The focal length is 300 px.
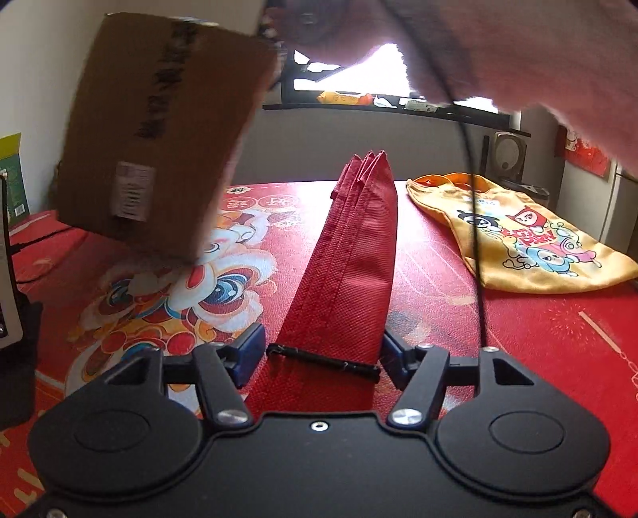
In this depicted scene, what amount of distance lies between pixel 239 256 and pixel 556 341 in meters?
0.350

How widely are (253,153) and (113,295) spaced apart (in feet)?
3.924

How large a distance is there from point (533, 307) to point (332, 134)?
4.195 ft

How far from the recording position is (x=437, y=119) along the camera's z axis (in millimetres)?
1364

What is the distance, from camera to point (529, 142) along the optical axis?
4.729ft

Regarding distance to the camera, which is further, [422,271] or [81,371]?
[422,271]

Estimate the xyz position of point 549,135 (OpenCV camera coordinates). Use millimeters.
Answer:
(1528, -828, 1403)

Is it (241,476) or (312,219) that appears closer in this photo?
(241,476)

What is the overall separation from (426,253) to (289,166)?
3.768 ft

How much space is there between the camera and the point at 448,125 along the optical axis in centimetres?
138.2

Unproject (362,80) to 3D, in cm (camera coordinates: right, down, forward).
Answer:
(22.8, -94.0, 134.5)

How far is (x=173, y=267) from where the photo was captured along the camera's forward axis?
1.038 feet

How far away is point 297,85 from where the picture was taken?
129.7 centimetres

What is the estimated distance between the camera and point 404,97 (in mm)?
1359

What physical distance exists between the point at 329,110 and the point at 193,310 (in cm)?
128.9

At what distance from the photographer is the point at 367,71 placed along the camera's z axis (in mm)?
1327

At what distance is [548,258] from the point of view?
1.099 feet

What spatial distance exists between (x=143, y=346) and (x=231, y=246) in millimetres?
189

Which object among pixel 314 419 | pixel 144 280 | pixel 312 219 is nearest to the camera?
pixel 314 419

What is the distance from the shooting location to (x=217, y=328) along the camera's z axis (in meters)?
0.230

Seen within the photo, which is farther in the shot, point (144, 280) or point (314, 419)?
point (144, 280)

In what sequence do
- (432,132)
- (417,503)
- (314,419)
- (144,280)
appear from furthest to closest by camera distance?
(432,132) → (144,280) → (314,419) → (417,503)

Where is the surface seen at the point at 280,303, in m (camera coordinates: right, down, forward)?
(-0.034, 0.038, 0.262)
